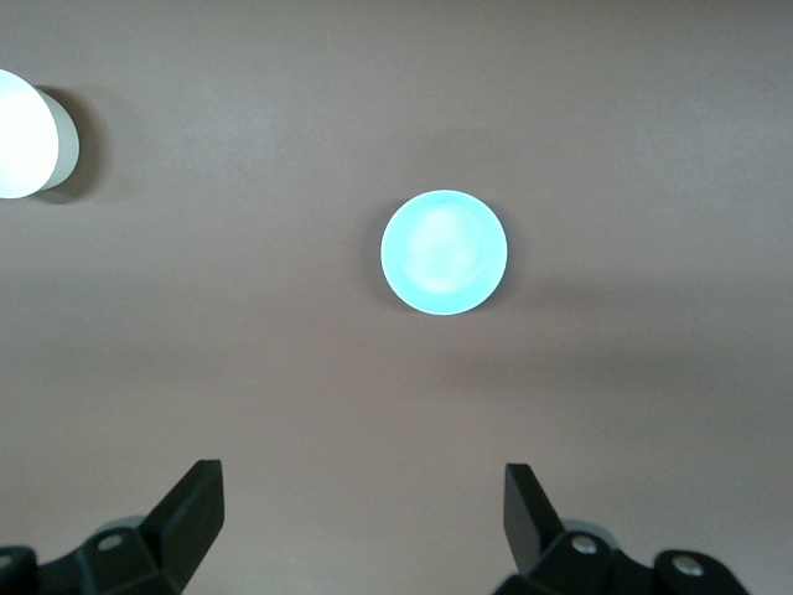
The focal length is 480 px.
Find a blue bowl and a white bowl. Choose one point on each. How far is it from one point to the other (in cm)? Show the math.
Blue bowl: pixel (445, 252), depth ≈ 49.4 cm
White bowl: pixel (21, 134), depth ≈ 47.0 cm
Offset in the image plane ≈ 43.6 cm
Depth offset = 49.4 - 47.0 = 2.4 cm
Distance = sqrt(offset in the image plane^2 + depth offset^2) = sqrt(43.6^2 + 2.4^2) = 43.7 cm
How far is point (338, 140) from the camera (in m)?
0.483
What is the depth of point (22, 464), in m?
0.587
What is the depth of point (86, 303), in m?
0.539
